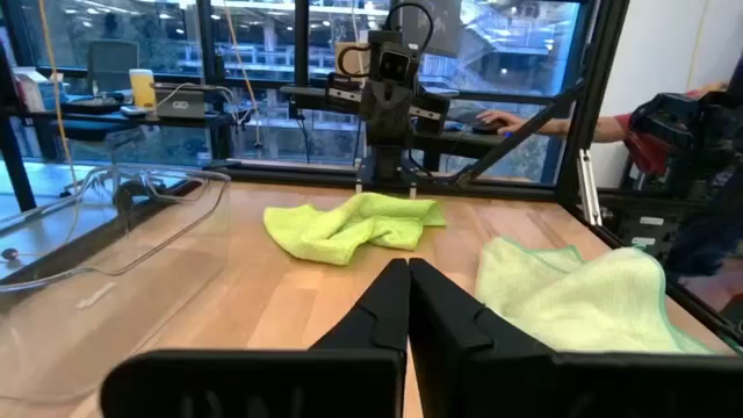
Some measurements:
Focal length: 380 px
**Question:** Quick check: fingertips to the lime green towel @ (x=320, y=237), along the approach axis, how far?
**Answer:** Approx. 38.2 centimeters

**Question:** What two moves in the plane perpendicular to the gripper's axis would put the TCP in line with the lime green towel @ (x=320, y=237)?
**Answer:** Left: 8.6 centimeters / down: 15.4 centimeters

